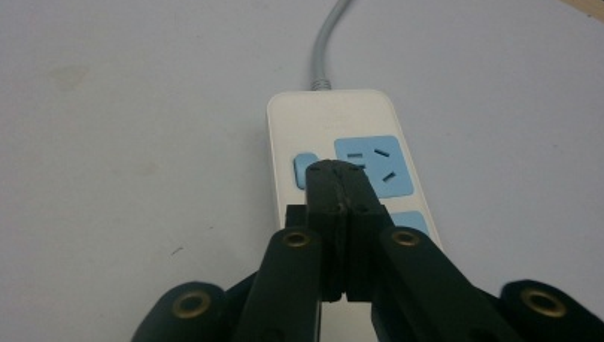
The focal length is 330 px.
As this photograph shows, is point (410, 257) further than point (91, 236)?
No

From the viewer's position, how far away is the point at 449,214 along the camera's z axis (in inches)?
7.29

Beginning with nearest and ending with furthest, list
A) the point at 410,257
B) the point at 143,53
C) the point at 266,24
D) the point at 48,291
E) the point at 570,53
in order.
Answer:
the point at 410,257
the point at 48,291
the point at 143,53
the point at 266,24
the point at 570,53

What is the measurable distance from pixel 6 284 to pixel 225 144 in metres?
0.120

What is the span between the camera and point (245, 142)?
195mm

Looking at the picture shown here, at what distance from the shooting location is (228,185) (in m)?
0.180

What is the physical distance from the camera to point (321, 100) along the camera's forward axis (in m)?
0.178

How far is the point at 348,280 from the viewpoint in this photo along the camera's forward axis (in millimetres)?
77

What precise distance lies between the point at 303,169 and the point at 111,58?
0.160 meters

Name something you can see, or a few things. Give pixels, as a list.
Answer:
- small blue button (302, 166)

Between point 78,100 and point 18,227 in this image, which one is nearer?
point 18,227

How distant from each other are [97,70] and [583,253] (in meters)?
0.314

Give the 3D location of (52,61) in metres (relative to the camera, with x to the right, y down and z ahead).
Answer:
(-0.161, -0.071, 0.208)

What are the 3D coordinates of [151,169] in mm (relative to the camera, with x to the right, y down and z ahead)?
(-84, -1, 180)

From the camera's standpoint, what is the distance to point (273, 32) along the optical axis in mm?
244

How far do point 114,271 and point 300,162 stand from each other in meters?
0.102

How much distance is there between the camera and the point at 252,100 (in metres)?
0.211

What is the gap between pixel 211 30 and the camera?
0.238 meters
